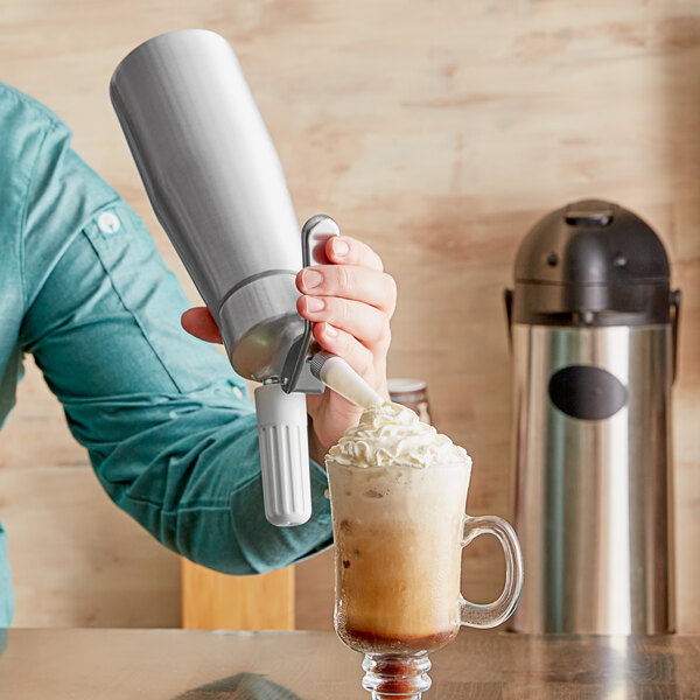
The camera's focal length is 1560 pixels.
- the iced coffee drink @ (x=398, y=533), width
Use centimetres. Answer in a sentence.
- I'd say 6.5 cm.
- 5.8 cm wide hole, the airpot lid @ (x=592, y=268) pass or not
True or false?
- False
- How much is the width of the whipped cream dispenser @ (x=232, y=236) in centimetres? Tell me briefly.
- 8.5 cm or so.
- So how far away from us is the whipped cream dispenser @ (x=232, y=236) in this picture in centimetres? Tell me briefly.
- 82.7 cm, roughly.
